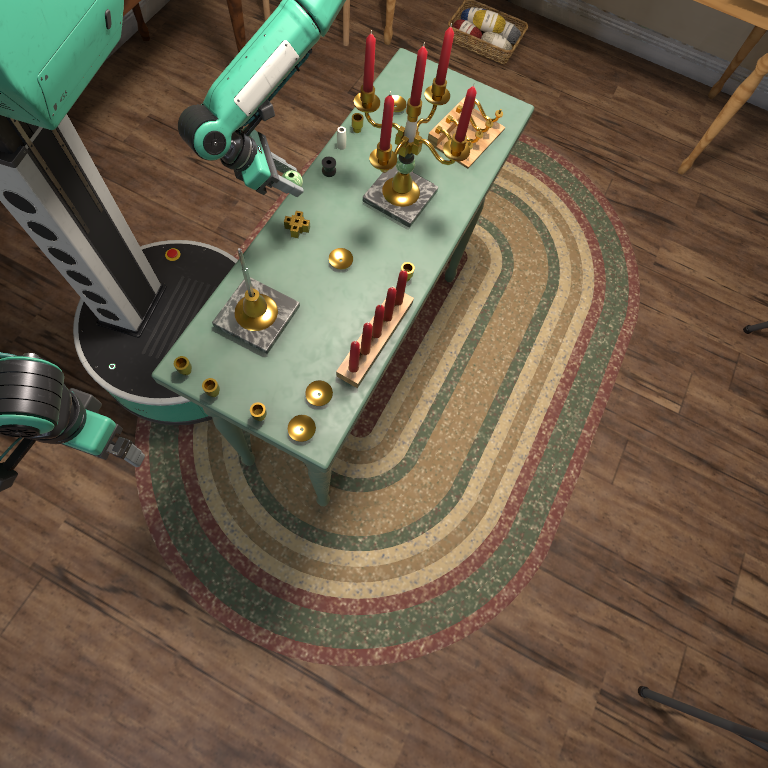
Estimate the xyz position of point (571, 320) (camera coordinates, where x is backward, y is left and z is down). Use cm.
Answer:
(-215.1, -72.3, -24.5)

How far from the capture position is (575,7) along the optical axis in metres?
2.71

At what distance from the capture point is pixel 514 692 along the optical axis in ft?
5.44

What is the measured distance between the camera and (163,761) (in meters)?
1.53

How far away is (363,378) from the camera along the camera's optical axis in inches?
44.24

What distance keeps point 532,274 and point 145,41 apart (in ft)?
6.66

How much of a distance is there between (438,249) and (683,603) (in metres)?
1.42

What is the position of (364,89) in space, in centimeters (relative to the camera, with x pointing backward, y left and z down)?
(-109.1, 3.8, -57.6)

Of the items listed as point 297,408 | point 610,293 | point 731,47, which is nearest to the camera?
point 297,408

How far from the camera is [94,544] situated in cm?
171.9

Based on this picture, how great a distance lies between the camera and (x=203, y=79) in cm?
246.5

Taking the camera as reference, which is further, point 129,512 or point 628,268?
point 628,268

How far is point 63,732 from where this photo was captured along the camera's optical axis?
1.53 metres

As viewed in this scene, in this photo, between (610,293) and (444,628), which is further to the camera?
(610,293)

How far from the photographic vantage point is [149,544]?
1731 millimetres

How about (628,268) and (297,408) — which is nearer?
(297,408)

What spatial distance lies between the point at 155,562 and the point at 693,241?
2.39 meters

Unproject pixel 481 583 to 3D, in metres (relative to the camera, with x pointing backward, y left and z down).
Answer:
(-1.763, -0.308, 0.631)

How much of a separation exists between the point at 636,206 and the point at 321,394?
1928mm

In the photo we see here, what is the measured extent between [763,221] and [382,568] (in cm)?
219.3

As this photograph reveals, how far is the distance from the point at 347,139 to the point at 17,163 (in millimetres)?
701

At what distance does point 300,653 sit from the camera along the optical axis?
5.406ft

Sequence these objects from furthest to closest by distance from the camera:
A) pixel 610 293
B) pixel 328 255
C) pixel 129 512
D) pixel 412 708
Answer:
pixel 610 293
pixel 129 512
pixel 412 708
pixel 328 255
